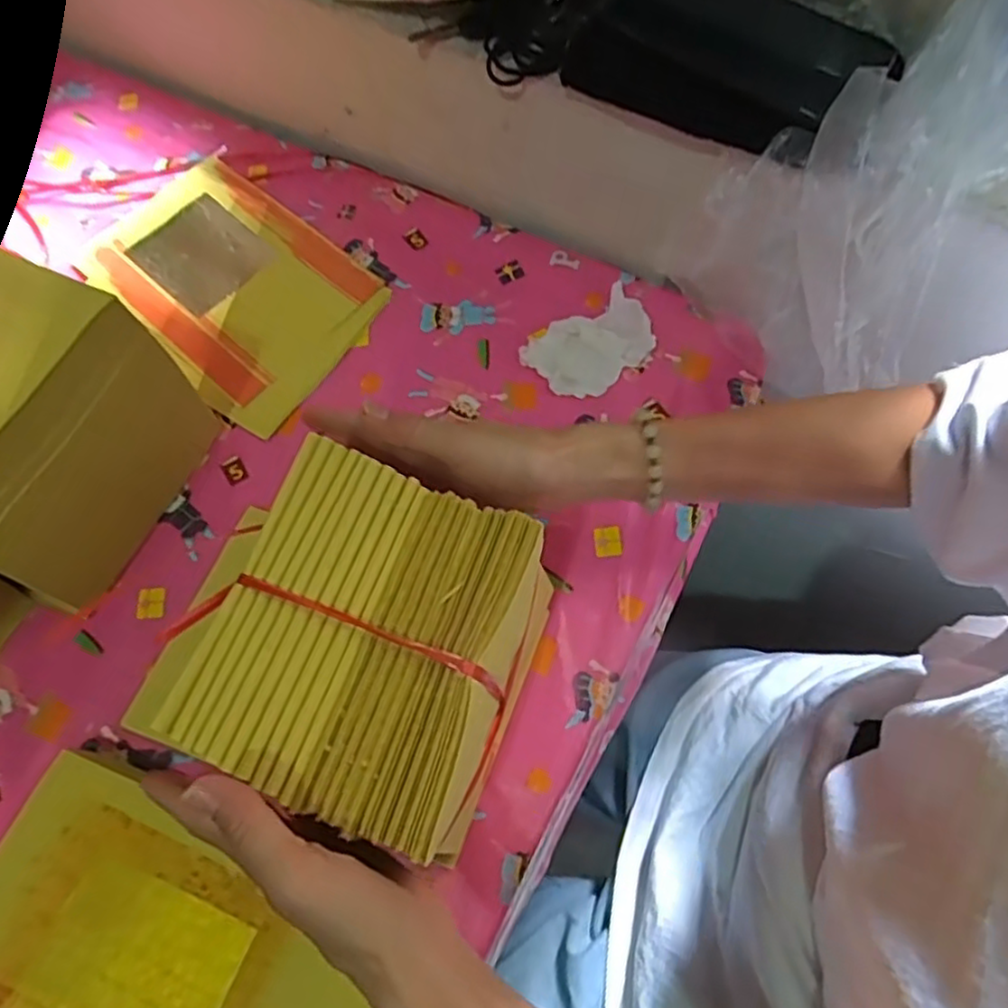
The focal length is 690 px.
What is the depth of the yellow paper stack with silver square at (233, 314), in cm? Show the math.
Opposite edges: (139, 206), (325, 379)
Actual size ≈ 21.3 cm
Size in the image = sqrt((325 - 139)^2 + (379 - 206)^2) = 254 px
Distance from the camera = focal length * actual size / size in the image = 690 * 21.3 / 254 = 57.9 cm
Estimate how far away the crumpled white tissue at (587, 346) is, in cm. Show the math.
Opposite edges: (537, 374), (641, 303)
Actual size ≈ 9.6 cm
Size in the image = sqrt((641 - 537)^2 + (374 - 303)^2) = 126 px
Distance from the camera = focal length * actual size / size in the image = 690 * 9.6 / 126 = 52.6 cm
